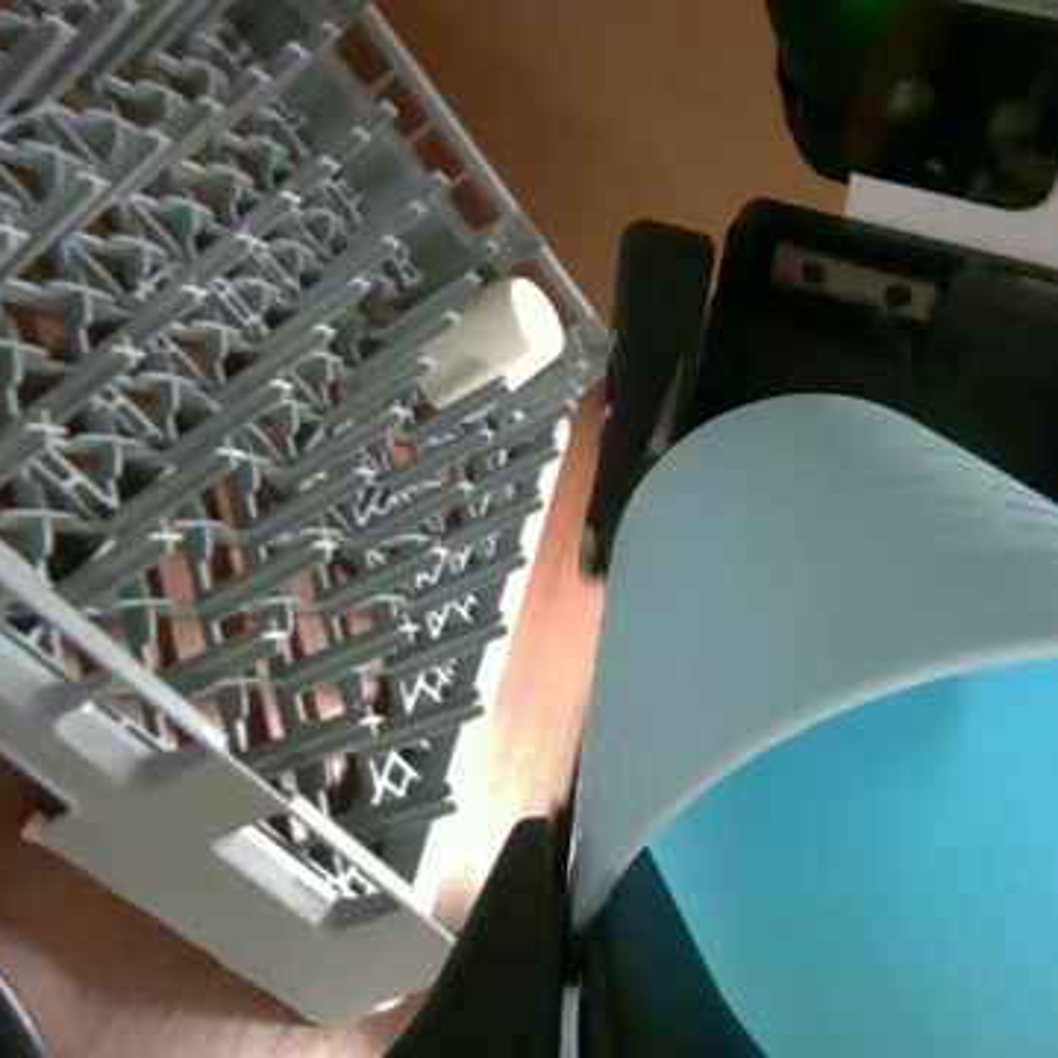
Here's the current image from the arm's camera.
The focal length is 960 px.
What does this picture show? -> It shows a close-up of a blue cup-like object at a dark gripper, beside a grey pronged rack on a brown surface.
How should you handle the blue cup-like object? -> Grip its rim gently, without squeezing hard.
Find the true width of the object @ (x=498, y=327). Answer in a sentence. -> That'd be about 2.3 in.
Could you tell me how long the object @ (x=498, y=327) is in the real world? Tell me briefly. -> Maybe 3.9 in.
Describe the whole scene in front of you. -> A grey plastic rack with rows of upright prongs sits on a brown surface, with a short whitish cylinder in one corner. On the right, a large round-rimmed object, pale blue outside and brighter blue inside, is very close to the camera at the dark gripper tips. Black mechanical parts are visible behind it.
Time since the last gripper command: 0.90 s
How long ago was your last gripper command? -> The last gripper command was 0.90 s ago.
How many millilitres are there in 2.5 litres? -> There are 2,500 millilitres in 2.5 litres.
